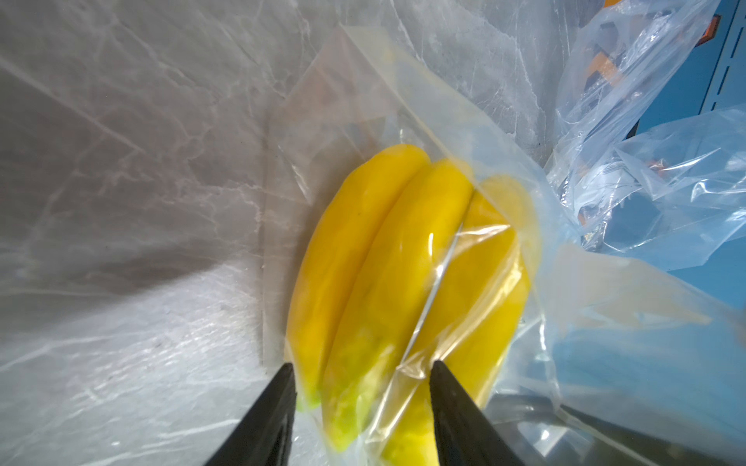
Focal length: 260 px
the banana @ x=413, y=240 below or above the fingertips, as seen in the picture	above
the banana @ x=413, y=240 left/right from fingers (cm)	right by 2
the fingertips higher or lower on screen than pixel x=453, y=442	higher
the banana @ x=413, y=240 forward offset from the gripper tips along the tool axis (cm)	2
